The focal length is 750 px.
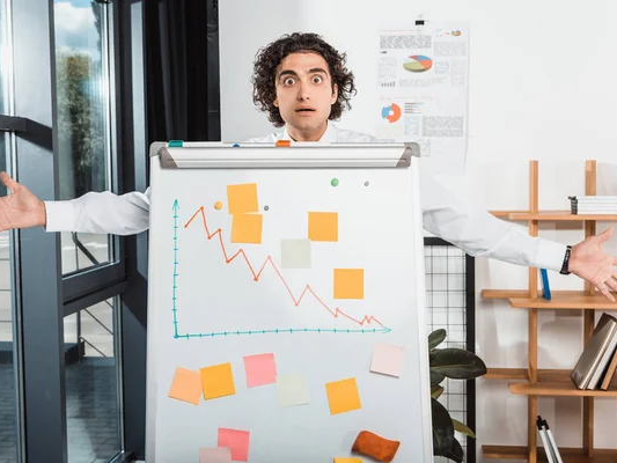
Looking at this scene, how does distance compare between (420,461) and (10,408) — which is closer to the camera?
(420,461)

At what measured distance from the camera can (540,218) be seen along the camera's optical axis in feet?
9.72

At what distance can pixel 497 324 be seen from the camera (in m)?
3.31

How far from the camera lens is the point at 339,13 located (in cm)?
326

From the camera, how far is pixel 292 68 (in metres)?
2.08

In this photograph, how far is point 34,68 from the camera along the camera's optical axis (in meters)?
2.10

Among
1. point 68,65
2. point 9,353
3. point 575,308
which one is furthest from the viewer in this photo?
point 575,308

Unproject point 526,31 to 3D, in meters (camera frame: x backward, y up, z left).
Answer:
(-3.20, 0.85, -0.93)

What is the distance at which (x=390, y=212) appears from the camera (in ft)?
5.76

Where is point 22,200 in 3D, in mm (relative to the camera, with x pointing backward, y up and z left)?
(-1818, 75, 699)

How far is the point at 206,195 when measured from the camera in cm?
175

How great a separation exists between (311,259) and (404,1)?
1873mm

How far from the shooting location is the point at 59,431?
7.09ft

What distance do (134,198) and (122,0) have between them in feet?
3.92

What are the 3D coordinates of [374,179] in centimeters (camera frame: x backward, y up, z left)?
(-176, 12, -15)

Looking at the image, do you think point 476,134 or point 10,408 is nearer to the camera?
point 10,408

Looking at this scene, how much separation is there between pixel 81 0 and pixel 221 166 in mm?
1268

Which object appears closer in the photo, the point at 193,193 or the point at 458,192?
the point at 193,193

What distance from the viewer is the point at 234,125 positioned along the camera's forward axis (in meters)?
3.34

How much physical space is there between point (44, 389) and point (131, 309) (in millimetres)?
822

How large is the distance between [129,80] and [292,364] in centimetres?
160

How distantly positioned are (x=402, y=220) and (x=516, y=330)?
1.76m

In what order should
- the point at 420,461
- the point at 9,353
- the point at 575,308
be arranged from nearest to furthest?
the point at 420,461 → the point at 9,353 → the point at 575,308
